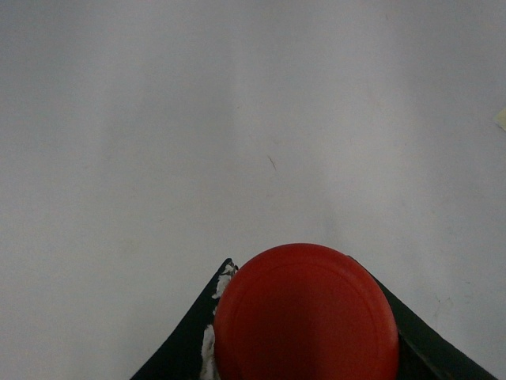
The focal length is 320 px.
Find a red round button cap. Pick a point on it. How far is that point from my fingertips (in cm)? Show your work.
Where the fingertips would meet: pixel (287, 272), depth ≈ 10.0 cm
Red round button cap: pixel (303, 313), depth ≈ 6.7 cm
Ahead = object depth − fingertip depth = 6.7 − 10.0 = -3.3 cm
Right of the fingertips ≈ 0.0 cm
Down from the fingertips ≈ 0.1 cm
Distance = √(ahead² + right² + down²) = √((-3.3)² + 0.0² + 0.1²) = 3.3 cm
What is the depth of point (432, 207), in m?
0.161
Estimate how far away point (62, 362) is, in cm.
14.2
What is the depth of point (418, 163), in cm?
17.0
